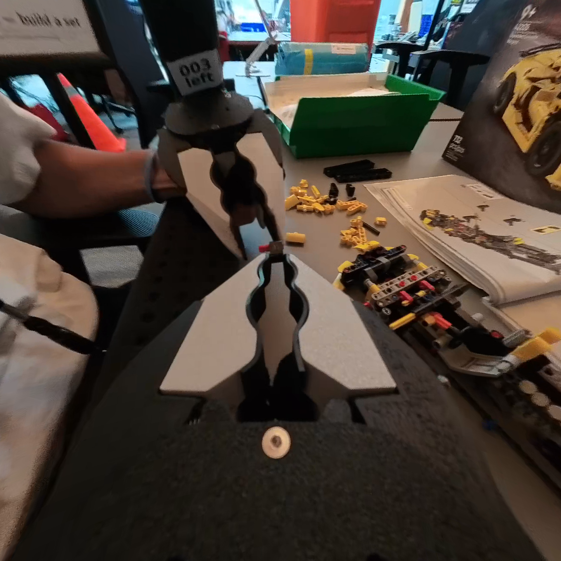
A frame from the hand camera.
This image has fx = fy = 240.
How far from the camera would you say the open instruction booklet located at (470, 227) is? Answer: Somewhere near 31.6 centimetres.
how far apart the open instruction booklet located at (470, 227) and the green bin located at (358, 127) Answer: Best guess: 27.9 centimetres.
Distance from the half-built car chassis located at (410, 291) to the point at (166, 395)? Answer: Just about 22.9 centimetres.
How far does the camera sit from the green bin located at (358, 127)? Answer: 44.9 centimetres from the camera.
